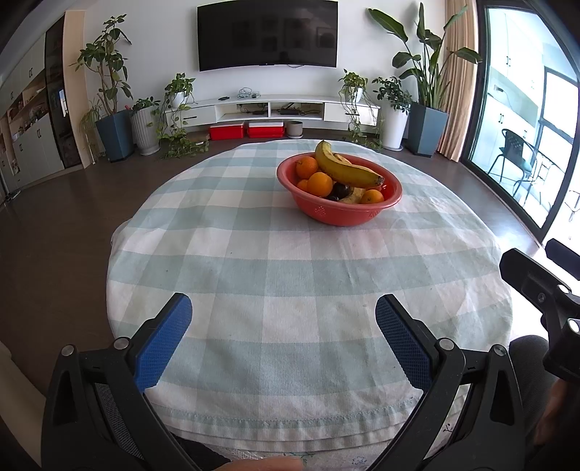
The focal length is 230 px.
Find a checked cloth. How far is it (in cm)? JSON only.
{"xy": [290, 275], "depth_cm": 25.4}
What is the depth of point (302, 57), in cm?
163.4
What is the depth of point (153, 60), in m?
1.485
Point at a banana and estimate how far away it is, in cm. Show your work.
Position in the image: (344, 170)
Opposite edges: (338, 182), (351, 162)
Apparent span = √((351 - 338)² + (182 - 162)²) = 24 px
Physical span ≈ 3.5 cm
Distance = focal length · physical span / apparent span = 230 · 3.5 / 24 = 33.5 cm
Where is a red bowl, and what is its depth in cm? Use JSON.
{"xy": [337, 212], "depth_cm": 27.8}
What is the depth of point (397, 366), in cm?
16.1
